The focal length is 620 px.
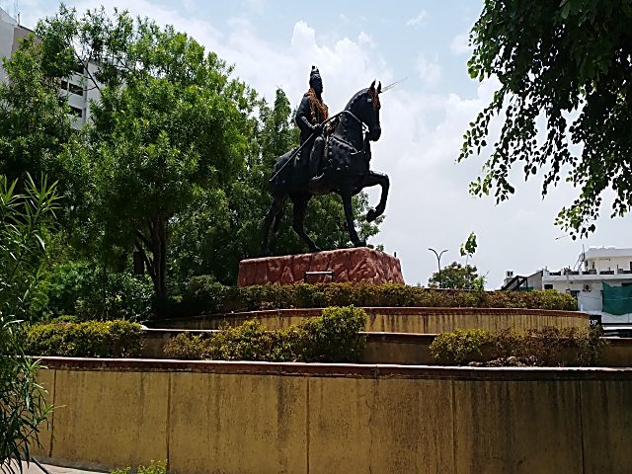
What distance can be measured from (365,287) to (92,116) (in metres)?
13.0

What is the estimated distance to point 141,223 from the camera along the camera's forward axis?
15922 mm

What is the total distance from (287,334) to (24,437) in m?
3.78

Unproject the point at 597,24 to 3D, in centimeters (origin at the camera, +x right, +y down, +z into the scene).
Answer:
(268, -202, 586)

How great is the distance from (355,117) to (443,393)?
9061mm

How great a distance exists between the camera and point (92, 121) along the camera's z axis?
68.1ft

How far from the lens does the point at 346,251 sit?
44.8 ft

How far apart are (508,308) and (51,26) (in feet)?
54.8

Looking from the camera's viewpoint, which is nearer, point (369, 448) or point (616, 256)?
point (369, 448)

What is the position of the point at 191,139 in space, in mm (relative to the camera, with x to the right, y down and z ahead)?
(-3252, -2532, 16047)

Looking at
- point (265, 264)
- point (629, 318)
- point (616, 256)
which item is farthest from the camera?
point (616, 256)

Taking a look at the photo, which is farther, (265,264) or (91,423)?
(265,264)

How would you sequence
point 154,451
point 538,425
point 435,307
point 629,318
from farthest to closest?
point 629,318 > point 435,307 > point 154,451 > point 538,425

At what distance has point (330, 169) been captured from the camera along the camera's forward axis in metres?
14.1

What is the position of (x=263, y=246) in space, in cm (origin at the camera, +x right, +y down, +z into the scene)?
(-139, 25, 1623)

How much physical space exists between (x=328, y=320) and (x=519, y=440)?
2.57 m

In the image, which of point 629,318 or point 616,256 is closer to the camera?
point 629,318

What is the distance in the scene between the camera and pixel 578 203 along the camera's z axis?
27.6 ft

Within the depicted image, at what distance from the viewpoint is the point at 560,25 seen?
664 centimetres

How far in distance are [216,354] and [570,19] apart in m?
5.32

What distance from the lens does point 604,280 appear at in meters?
42.2

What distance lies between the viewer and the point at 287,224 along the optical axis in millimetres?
26219

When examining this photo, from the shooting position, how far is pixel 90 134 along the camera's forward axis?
19.3 meters
